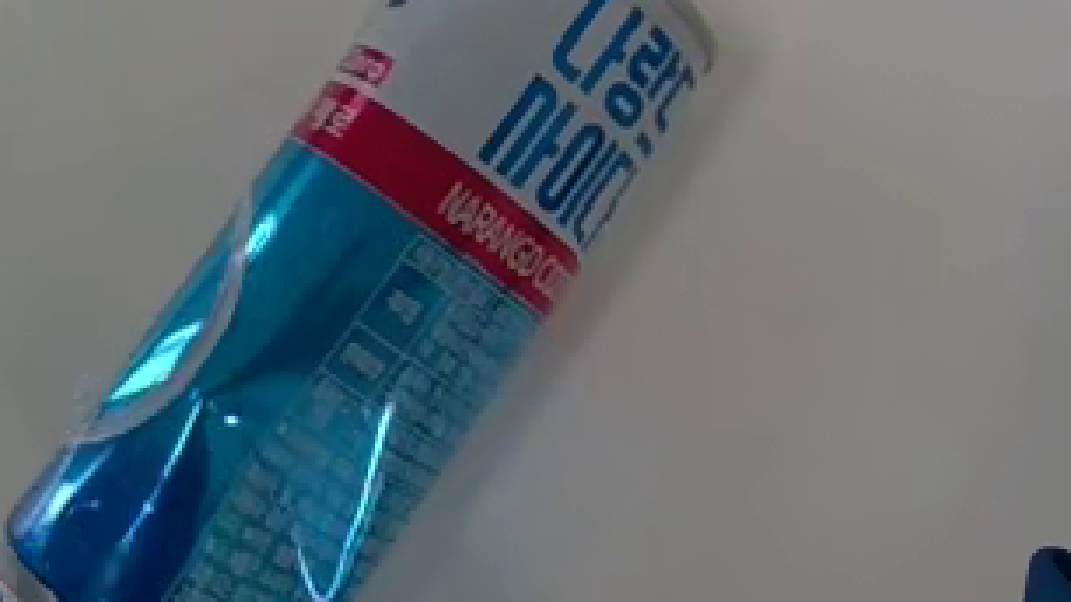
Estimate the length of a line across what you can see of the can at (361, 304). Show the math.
Real span ≈ 4.9 cm
Edges: (240, 218), (496, 401)
Span in pixels = √((496 − 240)² + (401 − 218)²) = 315 px
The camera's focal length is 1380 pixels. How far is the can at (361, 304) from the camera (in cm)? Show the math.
Distance = focal length × real span / span in pixels = 1380 × 4.9 / 315 = 21.5 cm
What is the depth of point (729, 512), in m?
0.236
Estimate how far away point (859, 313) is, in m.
0.241
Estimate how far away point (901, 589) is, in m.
0.229
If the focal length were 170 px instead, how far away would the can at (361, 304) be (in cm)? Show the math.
Distance = focal length × real span / span in pixels = 170 × 4.9 / 315 = 2.6 cm
